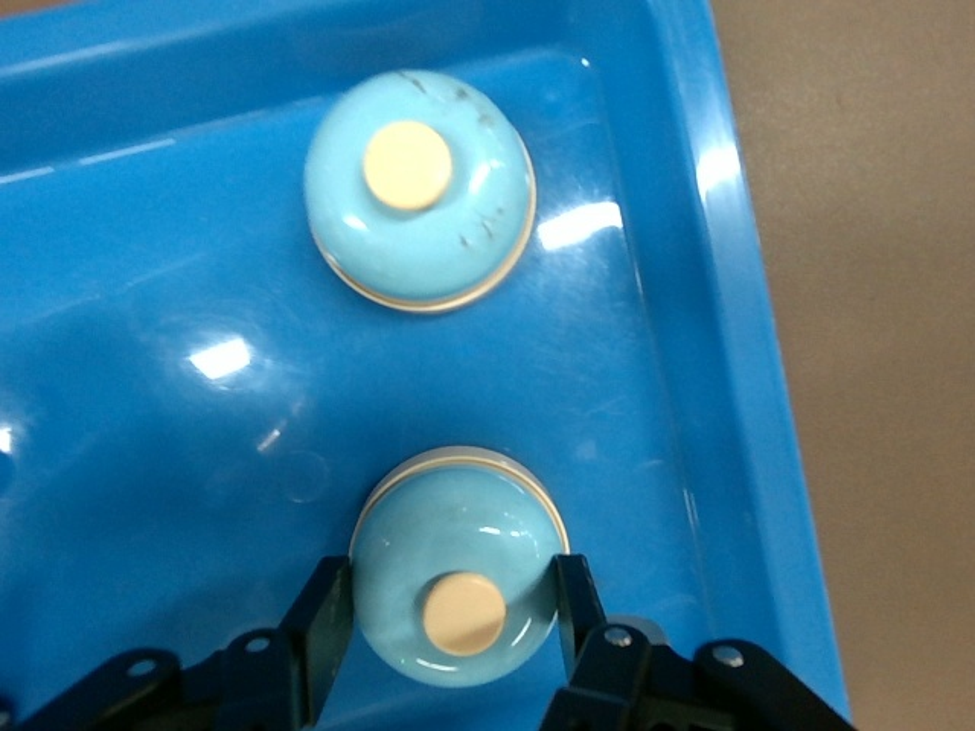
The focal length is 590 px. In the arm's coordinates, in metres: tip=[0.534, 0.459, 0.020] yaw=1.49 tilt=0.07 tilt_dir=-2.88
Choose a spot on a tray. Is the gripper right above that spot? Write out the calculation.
Tray: at (207, 402)
Where the gripper would land: (452, 582)
Offset right in the picture ≈ -0.076 m
Offset up in the picture ≈ 0.049 m
Picture right, in the arm's axes = (cos(yaw), sin(yaw)) = (cos(1.49), sin(1.49)) = (0.081, 0.997)
Picture up, in the arm's axes = (-sin(yaw), cos(yaw)) = (-0.997, 0.081)
Move = offset right · picture right + offset up · picture up = -0.076 · (0.081, 0.997) + 0.049 · (-0.997, 0.081) = (-0.055, -0.072) m
Target = tip + move = (0.534, 0.459) + (-0.055, -0.072) = (0.479, 0.387) m
Distance to move = √((-0.055)² + (-0.072)²) = 0.091 m
Lined up (within 0.02 m)? 0.091 ≥ 0.02, so no
